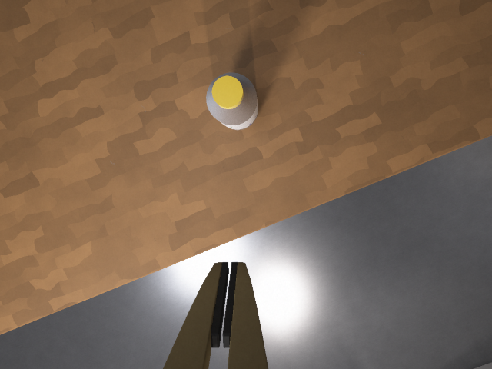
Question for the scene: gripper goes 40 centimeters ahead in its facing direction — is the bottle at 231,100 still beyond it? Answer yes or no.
no
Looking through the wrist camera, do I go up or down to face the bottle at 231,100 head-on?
up
